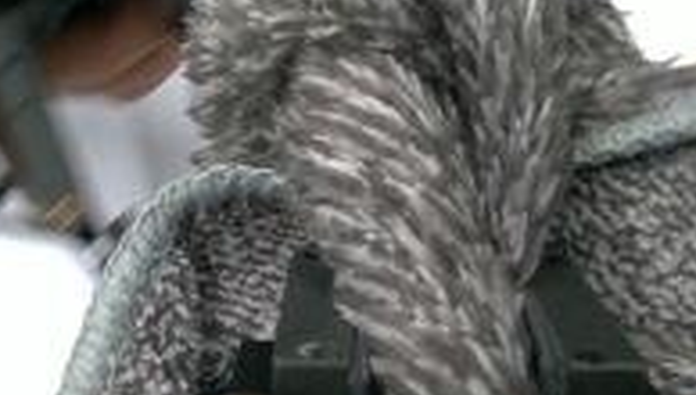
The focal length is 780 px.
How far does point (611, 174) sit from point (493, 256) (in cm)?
3.1

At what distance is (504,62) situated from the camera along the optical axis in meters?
0.09

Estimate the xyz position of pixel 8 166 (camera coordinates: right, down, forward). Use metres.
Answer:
(-0.069, -0.006, 0.158)

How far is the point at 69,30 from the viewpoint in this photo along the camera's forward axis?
7.98 inches

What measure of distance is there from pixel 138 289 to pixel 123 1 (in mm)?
122

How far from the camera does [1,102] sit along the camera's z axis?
156 millimetres

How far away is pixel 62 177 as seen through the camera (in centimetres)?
15.6

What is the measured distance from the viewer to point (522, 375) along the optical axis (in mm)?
79

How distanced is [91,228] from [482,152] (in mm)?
95

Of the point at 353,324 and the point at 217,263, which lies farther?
the point at 217,263

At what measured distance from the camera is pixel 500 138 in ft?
0.30

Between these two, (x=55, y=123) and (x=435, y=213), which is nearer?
(x=435, y=213)

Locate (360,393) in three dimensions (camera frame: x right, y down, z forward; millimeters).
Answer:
(1, 20, 77)

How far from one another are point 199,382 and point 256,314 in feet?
0.04

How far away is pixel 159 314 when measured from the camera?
0.335 feet

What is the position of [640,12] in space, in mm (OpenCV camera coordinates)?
(116, -73, 312)

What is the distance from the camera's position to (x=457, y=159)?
0.09 m

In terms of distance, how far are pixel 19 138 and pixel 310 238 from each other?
88 mm

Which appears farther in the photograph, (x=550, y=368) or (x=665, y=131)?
(x=665, y=131)

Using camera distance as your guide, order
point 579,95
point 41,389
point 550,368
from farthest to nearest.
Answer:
1. point 41,389
2. point 579,95
3. point 550,368

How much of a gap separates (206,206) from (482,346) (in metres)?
0.05

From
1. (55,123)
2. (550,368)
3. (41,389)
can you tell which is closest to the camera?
(550,368)

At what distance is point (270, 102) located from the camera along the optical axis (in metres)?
0.10
